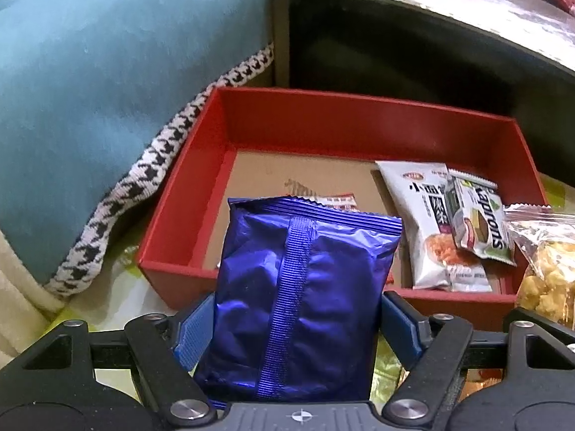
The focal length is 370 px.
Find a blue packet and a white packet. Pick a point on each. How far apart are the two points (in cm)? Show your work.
Blue packet: at (297, 301), depth ≈ 14.0 cm
White packet: at (427, 221), depth ≈ 27.7 cm
Offset in the image plane ≈ 10.3 cm
Depth offset = 27.7 - 14.0 = 13.7 cm
Straight-line distance = sqrt(offset in the image plane^2 + depth offset^2) = sqrt(10.3^2 + 13.7^2) = 17.1 cm
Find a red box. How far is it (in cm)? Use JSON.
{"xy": [342, 117], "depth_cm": 32.5}
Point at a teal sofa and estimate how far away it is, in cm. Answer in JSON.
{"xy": [94, 42], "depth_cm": 22.0}
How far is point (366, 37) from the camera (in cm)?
33.9
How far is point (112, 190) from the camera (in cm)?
22.2
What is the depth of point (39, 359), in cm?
6.9
